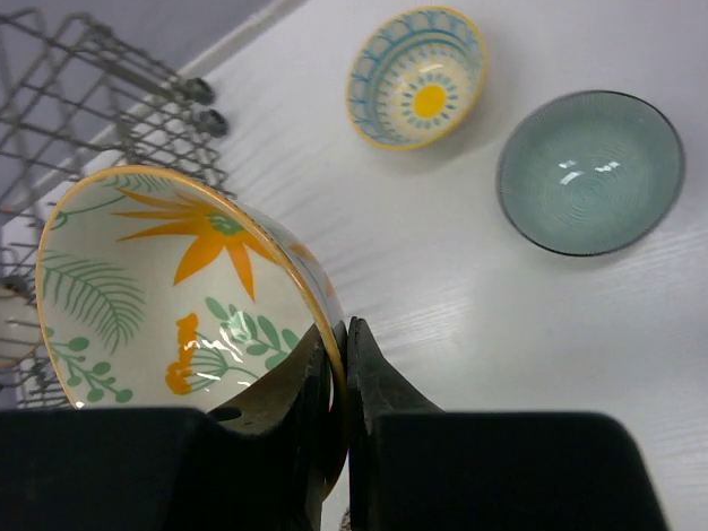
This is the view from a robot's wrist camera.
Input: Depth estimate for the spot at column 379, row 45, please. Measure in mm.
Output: Around 388 mm.
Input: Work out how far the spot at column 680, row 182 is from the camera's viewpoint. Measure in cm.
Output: Looks like 26.6 cm.
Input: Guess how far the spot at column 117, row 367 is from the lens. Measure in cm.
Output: Maybe 17.3 cm.
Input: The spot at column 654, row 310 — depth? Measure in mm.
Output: Roughly 312 mm.
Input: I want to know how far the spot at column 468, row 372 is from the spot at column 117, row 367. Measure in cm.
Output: Around 27.9 cm.
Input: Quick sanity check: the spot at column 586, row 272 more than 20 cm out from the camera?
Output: Yes
